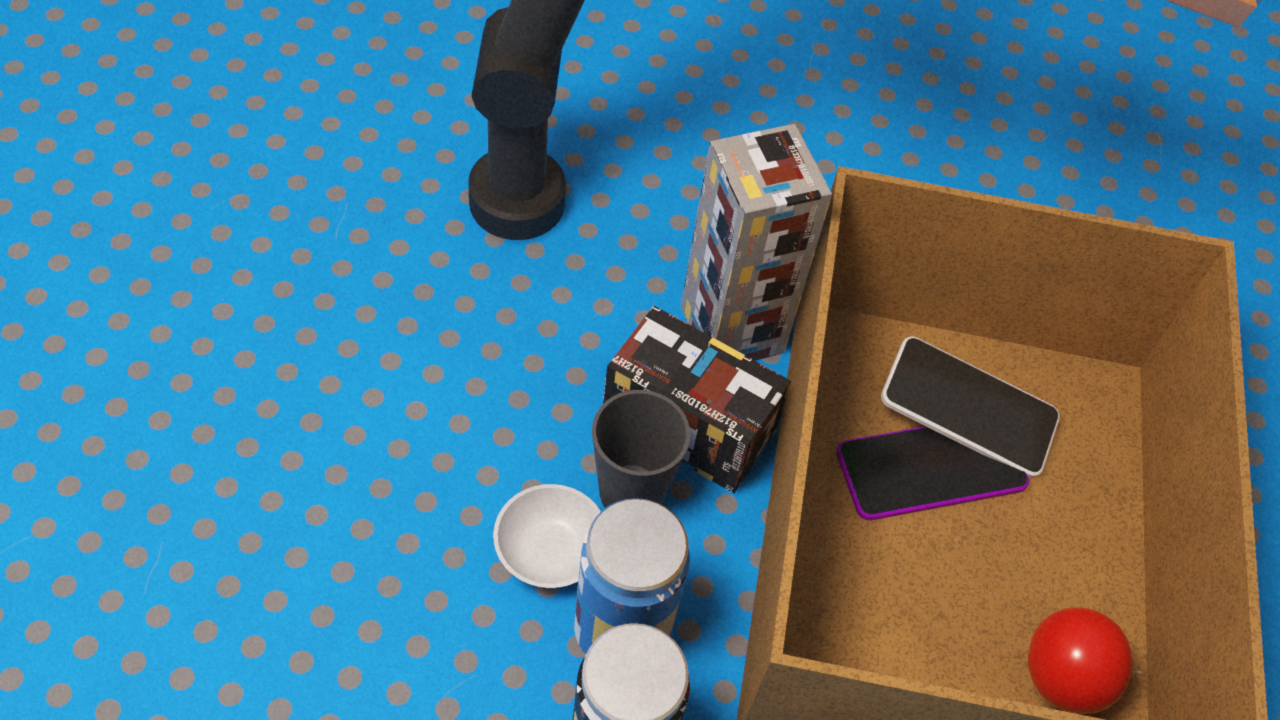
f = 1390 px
- What's the distance from my viewpoint to the bowl at <544, 534>? I need it in cm.
= 104.7
- What's the distance from my viewpoint to the phone at <970, 406>? I need it in cm.
= 111.6
- What's the distance from my viewpoint to the box at <754, 239>? I need it in cm.
= 100.1
- What's the distance from my viewpoint to the spot at pixel <1143, 311>? I need it in cm.
= 111.5
- What's the distance from my viewpoint to the jar at <631, 569>? I need it in cm.
= 88.5
- What's the distance from my viewpoint to the spot at pixel <763, 558>? I need it in cm.
= 102.6
